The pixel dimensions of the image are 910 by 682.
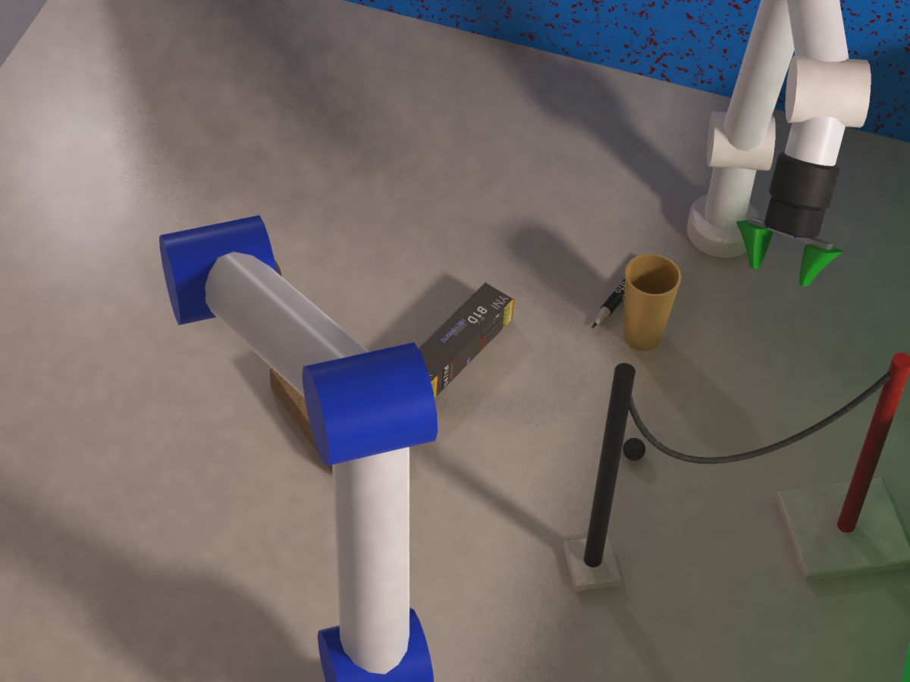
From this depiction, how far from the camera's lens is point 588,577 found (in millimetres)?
2185

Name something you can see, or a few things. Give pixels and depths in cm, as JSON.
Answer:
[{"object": "cup", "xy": [648, 299], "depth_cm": 232.4}, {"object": "box", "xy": [465, 335], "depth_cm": 236.5}]

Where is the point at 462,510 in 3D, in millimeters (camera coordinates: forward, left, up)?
(2253, -9, -192)

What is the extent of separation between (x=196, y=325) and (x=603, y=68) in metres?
0.702

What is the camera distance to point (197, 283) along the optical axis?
1833mm

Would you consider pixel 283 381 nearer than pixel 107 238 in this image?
Yes

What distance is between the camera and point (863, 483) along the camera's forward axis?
2162 millimetres

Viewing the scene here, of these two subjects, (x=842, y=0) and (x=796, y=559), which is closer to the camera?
(x=796, y=559)

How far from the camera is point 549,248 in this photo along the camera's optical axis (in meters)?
2.512

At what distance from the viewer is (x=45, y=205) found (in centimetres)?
252.4

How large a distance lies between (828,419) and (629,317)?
1.215ft

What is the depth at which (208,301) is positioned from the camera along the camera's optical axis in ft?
6.025

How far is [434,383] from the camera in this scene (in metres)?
2.329

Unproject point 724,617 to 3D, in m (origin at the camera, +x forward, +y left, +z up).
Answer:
(2.177, -0.295, -0.303)

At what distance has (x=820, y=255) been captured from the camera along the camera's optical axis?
1996 mm

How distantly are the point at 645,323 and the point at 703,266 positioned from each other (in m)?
0.180

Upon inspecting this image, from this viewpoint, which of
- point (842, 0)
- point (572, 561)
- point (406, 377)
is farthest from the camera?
point (842, 0)

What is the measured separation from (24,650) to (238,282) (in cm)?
55.8
